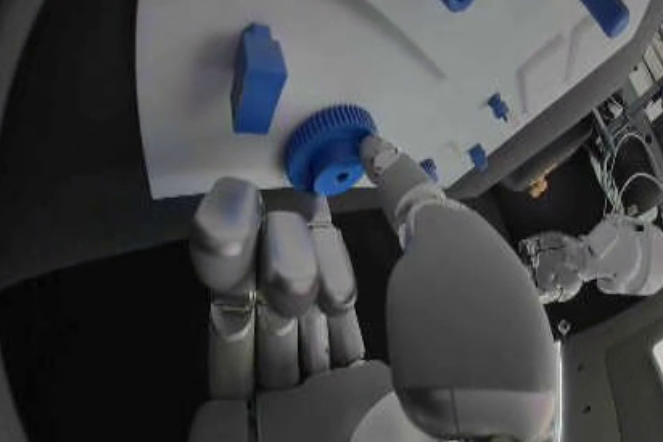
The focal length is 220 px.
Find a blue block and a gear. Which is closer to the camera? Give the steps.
Blue block: pixel (256, 79), depth ≈ 4.9 cm
Gear: pixel (325, 150), depth ≈ 12.0 cm
Comparison: 4.9 < 12.0
Closer: blue block
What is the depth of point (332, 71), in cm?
8.6
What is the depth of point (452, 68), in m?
0.102
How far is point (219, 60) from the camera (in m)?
0.056
